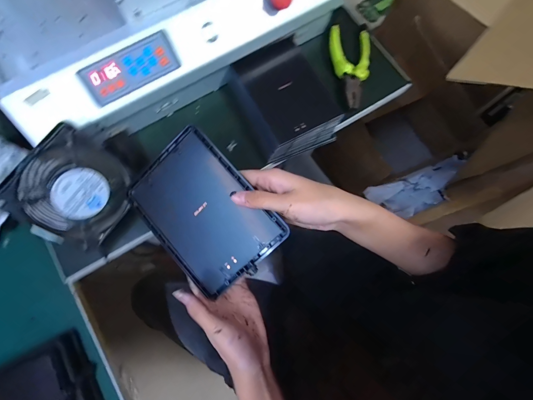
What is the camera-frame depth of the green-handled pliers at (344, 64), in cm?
41.3
